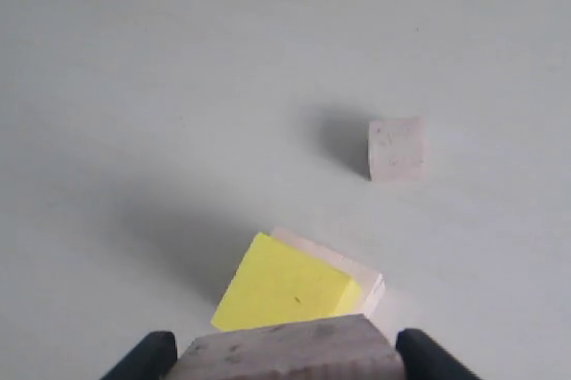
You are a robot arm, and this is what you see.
Does the left side of the frame lie nearer to the smallest cube near (397, 138) than the right side does?
Answer: No
Would cropping away the right half of this picture keep the smallest cube near (397, 138) in view?
Answer: No
